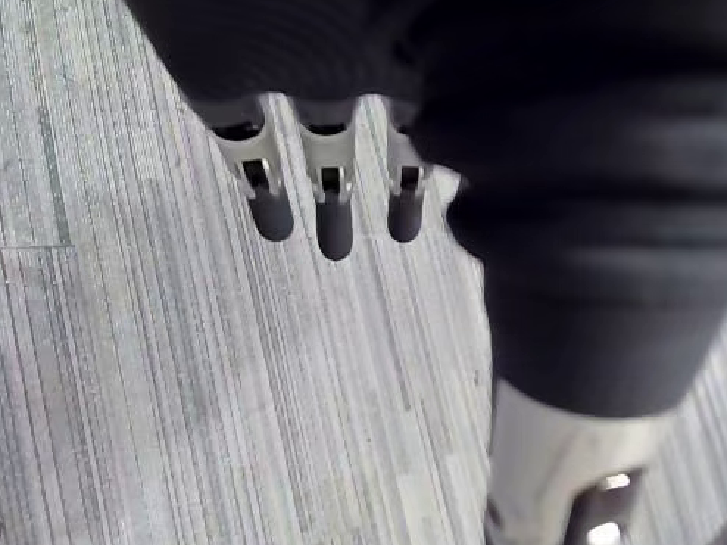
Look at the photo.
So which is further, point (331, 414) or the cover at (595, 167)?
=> Point (331, 414)
